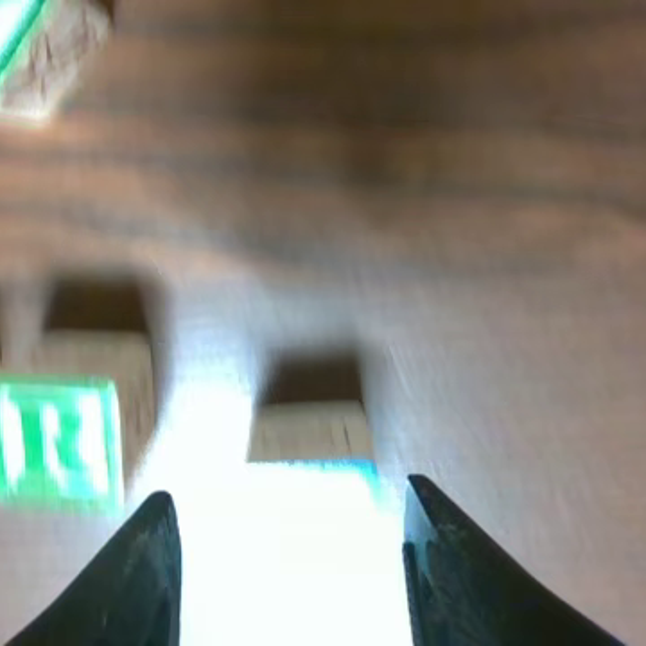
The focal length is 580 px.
Work out how the tool tip must move in its own frame to touch the green picture cube @ <51, 413>. Reply in plain English.
The fingertips will meet the green picture cube @ <51, 413> after a gripper-frame move of 0.05 m to the left, 0.00 m up and 0.03 m forward.
